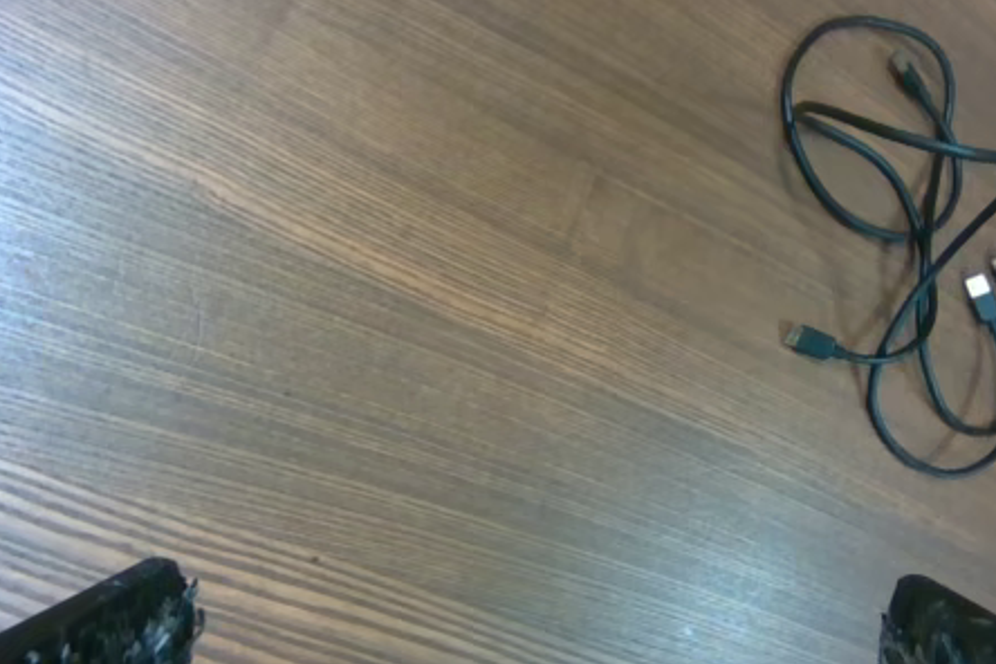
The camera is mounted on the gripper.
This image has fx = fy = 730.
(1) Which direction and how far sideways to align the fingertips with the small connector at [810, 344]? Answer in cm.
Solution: That's 15 centimetres to the right.
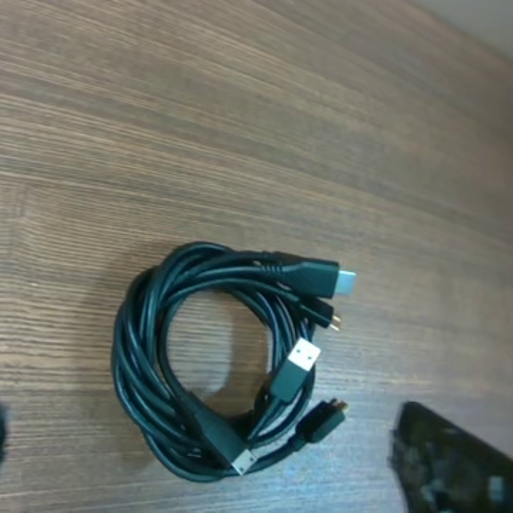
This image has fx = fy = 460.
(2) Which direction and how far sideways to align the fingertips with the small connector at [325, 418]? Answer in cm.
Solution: That's 6 centimetres to the right.
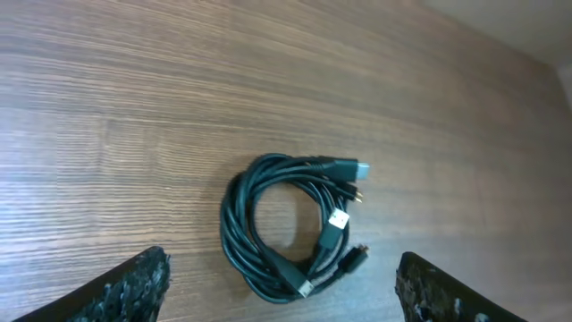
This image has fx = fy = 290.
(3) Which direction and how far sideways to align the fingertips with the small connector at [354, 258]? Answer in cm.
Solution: That's 5 centimetres to the right.
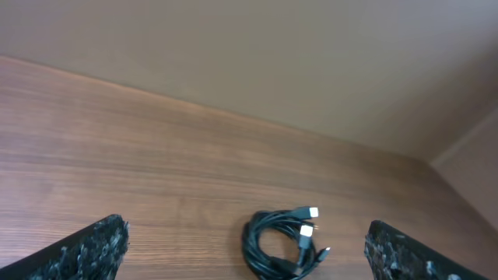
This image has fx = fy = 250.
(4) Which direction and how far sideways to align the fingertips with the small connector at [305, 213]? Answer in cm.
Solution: That's 9 centimetres to the right.
